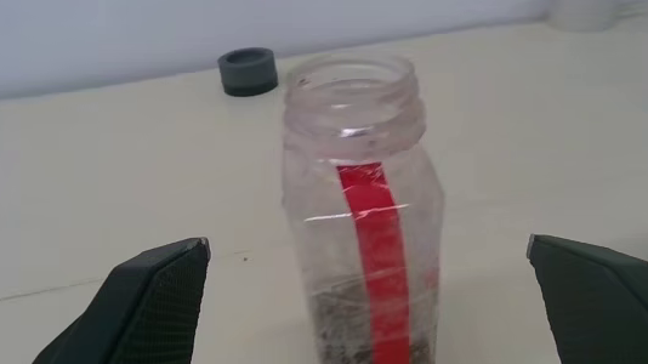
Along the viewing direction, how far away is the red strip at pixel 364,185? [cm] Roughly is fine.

Approximately 14 cm

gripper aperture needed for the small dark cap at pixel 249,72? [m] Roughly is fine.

Approximately 0.06 m

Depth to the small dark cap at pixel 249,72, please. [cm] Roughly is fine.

Approximately 52 cm

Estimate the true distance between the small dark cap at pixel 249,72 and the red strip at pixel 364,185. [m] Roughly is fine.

Approximately 0.42 m

